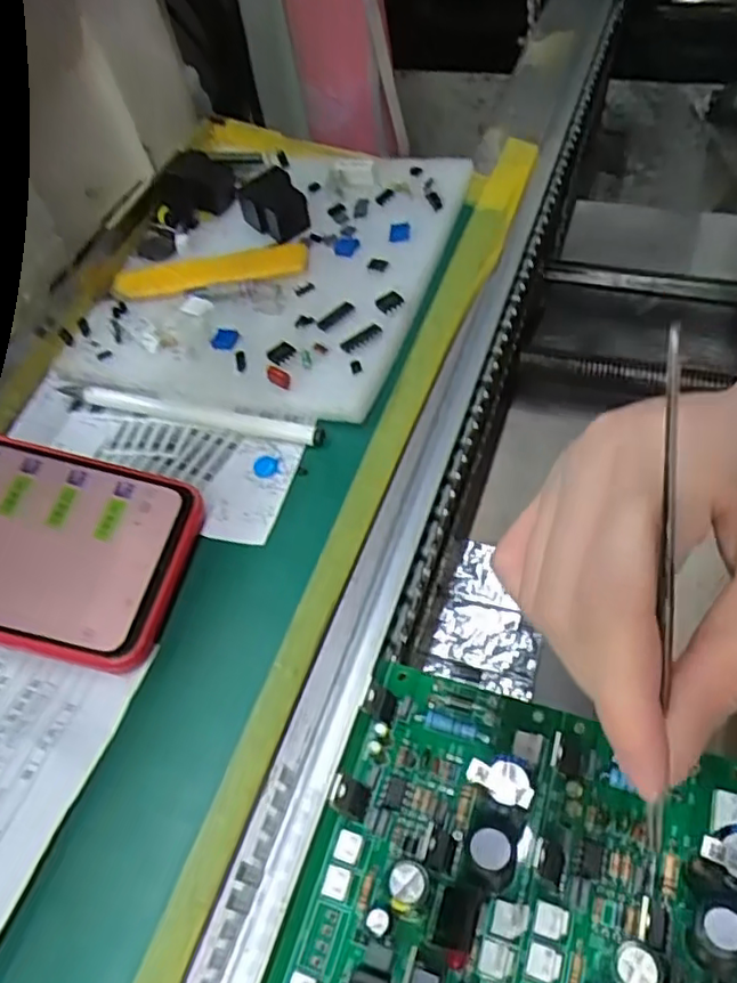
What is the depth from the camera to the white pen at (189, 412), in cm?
31.5
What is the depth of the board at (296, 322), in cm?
35.5
